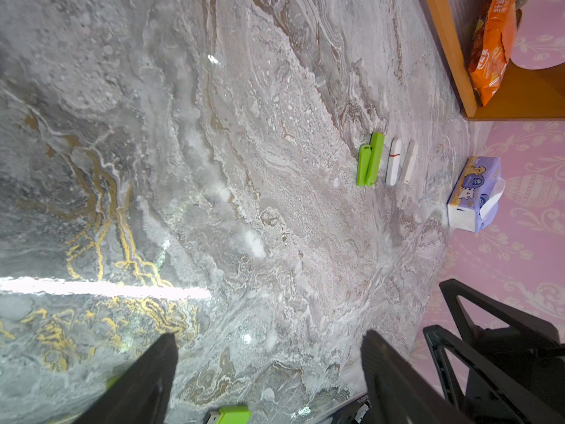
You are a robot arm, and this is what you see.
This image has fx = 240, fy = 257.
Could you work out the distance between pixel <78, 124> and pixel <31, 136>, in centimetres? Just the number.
1.9
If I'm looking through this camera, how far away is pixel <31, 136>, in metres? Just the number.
0.100
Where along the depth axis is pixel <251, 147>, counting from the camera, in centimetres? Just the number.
17.9
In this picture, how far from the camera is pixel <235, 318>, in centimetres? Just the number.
21.1
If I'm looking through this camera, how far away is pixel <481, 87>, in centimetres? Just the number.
39.6
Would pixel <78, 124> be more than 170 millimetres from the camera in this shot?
No
